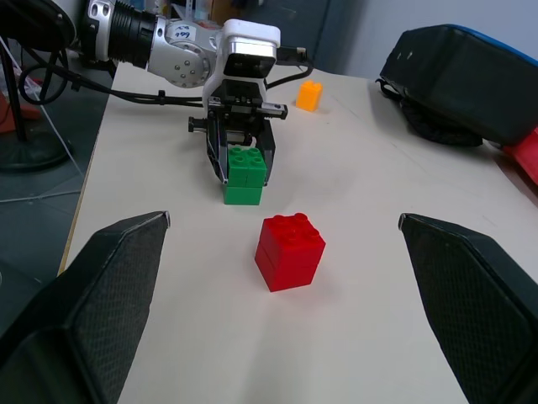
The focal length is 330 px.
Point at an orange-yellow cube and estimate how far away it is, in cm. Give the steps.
Position in the image: (311, 90)
Edges: (306, 109), (313, 82)
Size in the image = √((313 - 306)² + (109 - 82)²) = 28 px
Actual size ≈ 4.7 cm
Depth = focal length × actual size / size in the image = 330 × 4.7 / 28 = 55.4 cm
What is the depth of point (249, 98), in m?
0.316
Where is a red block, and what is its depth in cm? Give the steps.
Position in the image: (290, 247)
Edges: (283, 216), (297, 286)
Size in the image = √((297 - 283)² + (286 - 216)²) = 71 px
Actual size ≈ 4.9 cm
Depth = focal length × actual size / size in the image = 330 × 4.9 / 71 = 22.8 cm
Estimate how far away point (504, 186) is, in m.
0.468
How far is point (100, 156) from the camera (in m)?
0.311
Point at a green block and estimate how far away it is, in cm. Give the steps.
Position in the image: (236, 195)
Edges: (224, 194), (260, 196)
Size in the image = √((260 - 224)² + (196 - 194)²) = 36 px
Actual size ≈ 3.2 cm
Depth = focal length × actual size / size in the image = 330 × 3.2 / 36 = 29.3 cm
